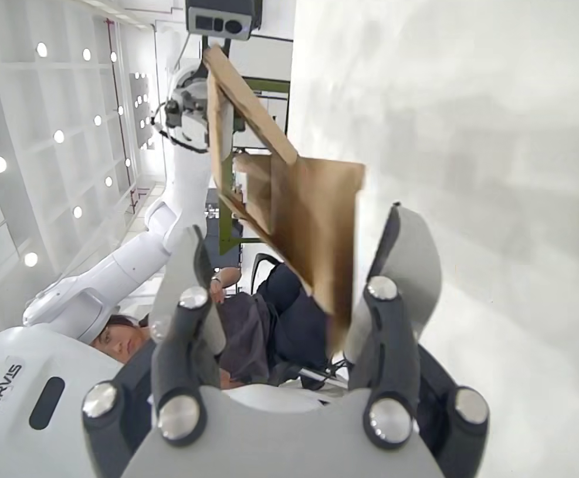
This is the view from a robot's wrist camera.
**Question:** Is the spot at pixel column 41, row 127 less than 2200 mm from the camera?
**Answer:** No

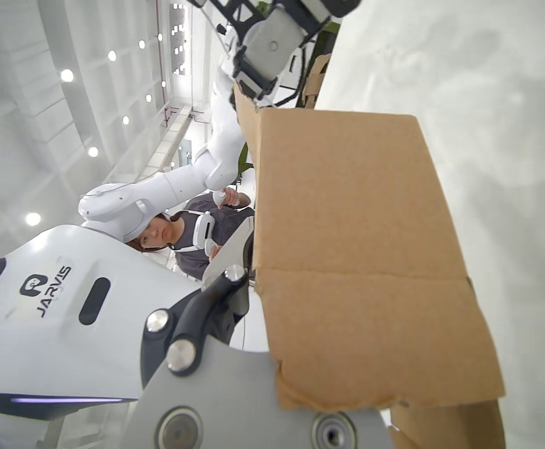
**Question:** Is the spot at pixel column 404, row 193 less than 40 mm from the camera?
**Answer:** No

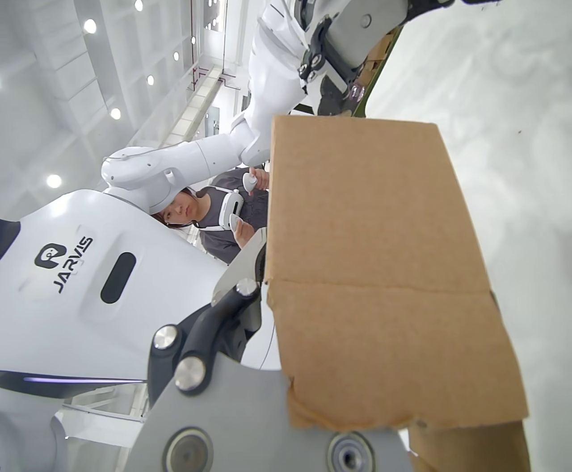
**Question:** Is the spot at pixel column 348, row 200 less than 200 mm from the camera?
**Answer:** Yes

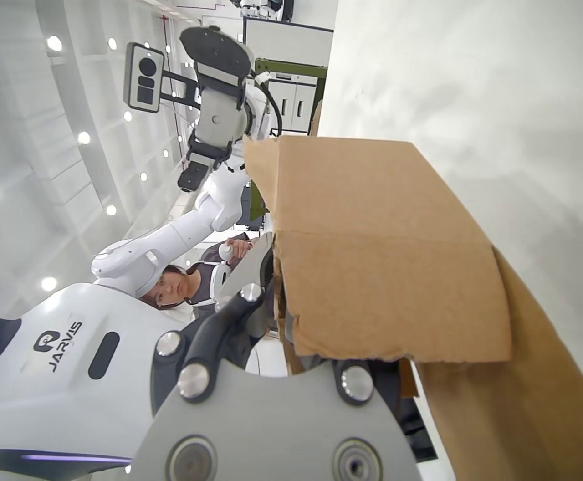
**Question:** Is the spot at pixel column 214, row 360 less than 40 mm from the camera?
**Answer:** No

